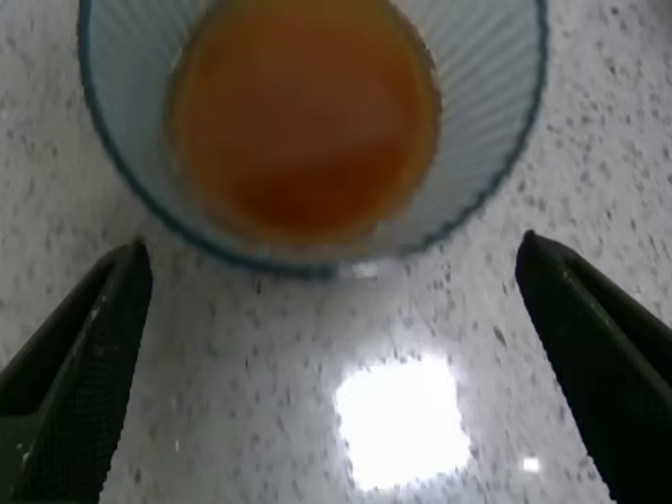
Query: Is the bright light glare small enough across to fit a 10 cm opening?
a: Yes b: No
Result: a
